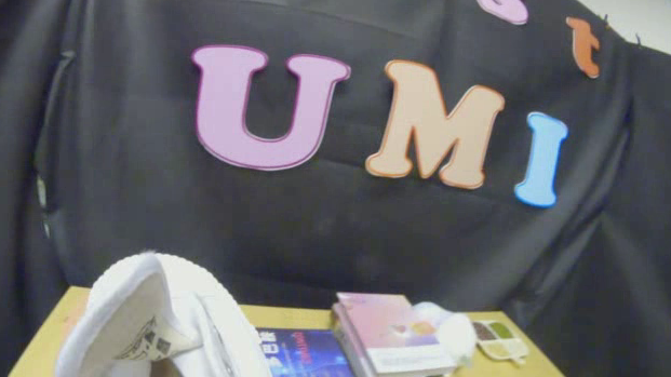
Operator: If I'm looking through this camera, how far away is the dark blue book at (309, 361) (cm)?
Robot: 50.1 cm
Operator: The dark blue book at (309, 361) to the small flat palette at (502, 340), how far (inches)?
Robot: 20.9 in
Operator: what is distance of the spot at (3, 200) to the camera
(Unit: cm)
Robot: 48.3 cm
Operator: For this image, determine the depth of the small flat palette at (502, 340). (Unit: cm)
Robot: 73.5 cm
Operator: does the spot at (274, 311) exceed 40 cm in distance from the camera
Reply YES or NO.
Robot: YES
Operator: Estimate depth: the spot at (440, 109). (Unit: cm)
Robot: 83.0 cm
